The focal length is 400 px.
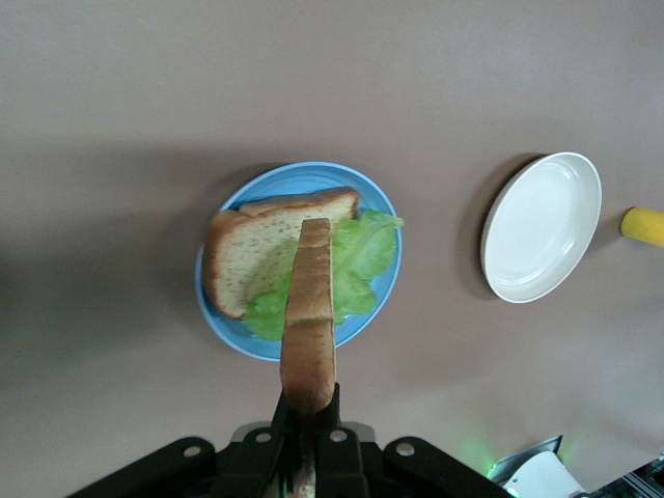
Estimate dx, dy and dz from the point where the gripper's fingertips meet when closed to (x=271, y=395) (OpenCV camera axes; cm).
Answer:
(-6.0, 9.5, 27.8)

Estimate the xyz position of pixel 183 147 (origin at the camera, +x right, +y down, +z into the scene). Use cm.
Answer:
(-11.9, -8.2, 31.3)

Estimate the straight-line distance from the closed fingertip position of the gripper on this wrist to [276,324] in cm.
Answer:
19.4

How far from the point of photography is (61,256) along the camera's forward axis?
30.3cm

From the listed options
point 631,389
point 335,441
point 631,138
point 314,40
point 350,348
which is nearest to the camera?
point 335,441

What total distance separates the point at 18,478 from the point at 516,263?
0.581 metres

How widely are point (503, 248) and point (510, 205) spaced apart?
0.185 feet

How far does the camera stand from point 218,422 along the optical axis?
42.5cm

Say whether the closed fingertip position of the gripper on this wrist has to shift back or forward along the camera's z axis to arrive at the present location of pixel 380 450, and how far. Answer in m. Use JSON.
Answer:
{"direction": "back", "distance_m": 0.048}

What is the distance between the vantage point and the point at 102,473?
15.24 inches

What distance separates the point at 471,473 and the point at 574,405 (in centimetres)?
84.6

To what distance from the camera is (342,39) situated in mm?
334

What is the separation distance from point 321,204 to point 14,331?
26.1cm

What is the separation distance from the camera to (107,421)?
37.0 centimetres

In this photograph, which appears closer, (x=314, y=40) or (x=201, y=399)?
(x=314, y=40)

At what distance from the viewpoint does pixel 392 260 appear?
421mm

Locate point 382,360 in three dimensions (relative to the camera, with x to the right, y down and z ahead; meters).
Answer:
(0.058, 0.133, 0.498)

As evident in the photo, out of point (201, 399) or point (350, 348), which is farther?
point (350, 348)

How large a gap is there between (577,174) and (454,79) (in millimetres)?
232

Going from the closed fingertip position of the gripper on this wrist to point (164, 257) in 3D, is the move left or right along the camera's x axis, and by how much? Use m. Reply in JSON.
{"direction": "left", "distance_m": 0.134}

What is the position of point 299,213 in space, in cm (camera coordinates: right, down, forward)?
(-3.0, -3.4, 33.9)

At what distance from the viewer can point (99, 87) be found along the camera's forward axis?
10.84 inches

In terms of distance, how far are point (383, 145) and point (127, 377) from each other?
32.0 centimetres

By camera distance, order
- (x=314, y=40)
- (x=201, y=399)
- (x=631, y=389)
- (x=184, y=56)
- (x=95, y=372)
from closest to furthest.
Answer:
1. (x=184, y=56)
2. (x=314, y=40)
3. (x=95, y=372)
4. (x=201, y=399)
5. (x=631, y=389)

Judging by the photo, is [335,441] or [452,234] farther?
[452,234]

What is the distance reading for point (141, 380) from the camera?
0.369 metres

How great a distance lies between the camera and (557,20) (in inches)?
16.58
